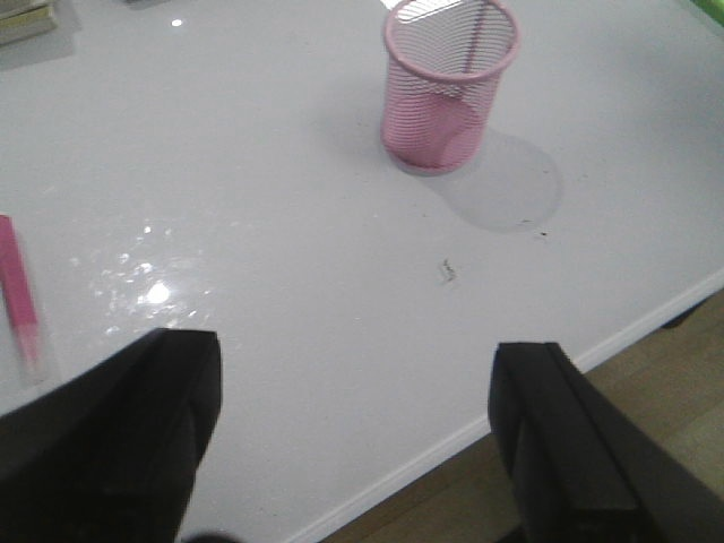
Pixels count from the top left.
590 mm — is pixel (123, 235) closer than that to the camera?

Yep

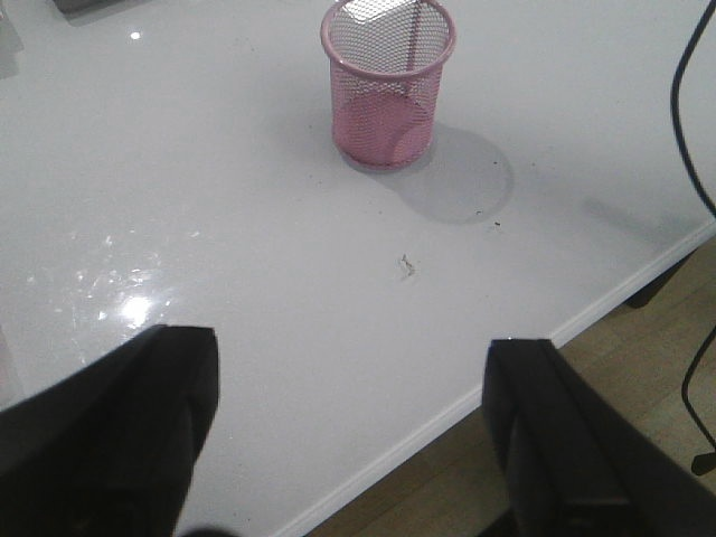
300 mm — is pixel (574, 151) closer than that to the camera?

Nope

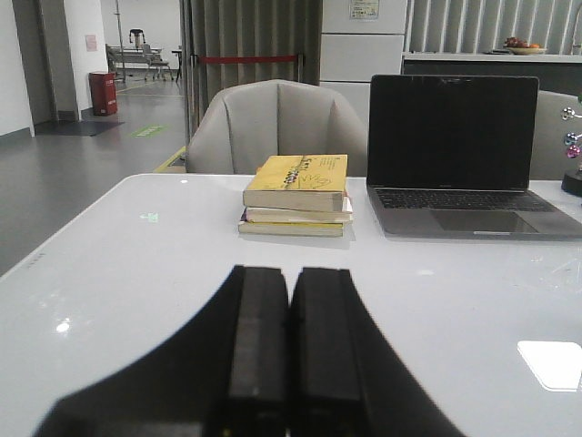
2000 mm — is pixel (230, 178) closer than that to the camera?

Yep

